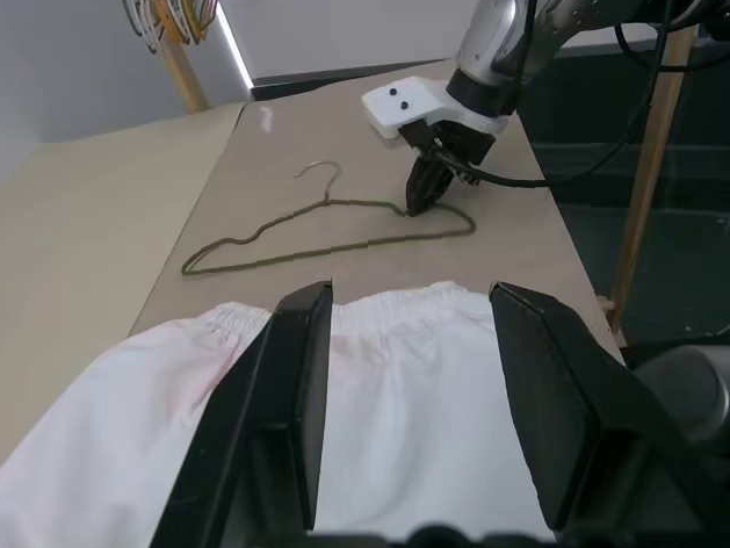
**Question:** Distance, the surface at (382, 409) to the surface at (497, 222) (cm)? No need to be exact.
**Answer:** 20 cm

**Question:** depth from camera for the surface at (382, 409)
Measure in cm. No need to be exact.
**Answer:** 28 cm

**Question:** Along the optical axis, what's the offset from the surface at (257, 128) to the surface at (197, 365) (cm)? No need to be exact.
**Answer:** -35 cm

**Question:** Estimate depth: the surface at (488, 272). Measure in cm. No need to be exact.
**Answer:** 36 cm

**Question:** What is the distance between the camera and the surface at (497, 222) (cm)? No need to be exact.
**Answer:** 40 cm

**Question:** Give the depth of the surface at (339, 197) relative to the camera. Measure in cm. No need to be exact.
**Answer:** 48 cm

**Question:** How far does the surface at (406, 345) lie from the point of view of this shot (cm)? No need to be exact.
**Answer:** 31 cm

